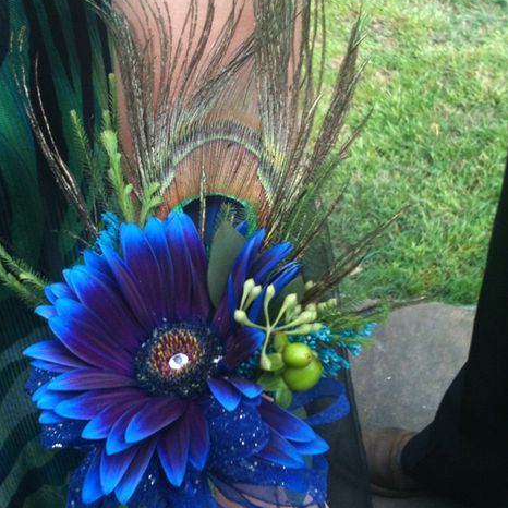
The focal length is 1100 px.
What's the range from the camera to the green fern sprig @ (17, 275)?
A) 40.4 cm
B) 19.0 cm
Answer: A
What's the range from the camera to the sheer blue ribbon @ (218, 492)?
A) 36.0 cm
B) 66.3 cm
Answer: A
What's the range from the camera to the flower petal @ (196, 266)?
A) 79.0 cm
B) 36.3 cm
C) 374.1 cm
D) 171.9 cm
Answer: B
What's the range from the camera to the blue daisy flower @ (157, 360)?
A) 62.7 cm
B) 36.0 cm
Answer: B
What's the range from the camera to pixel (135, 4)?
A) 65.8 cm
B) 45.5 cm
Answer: B
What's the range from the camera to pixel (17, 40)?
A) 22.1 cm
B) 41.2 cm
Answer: B
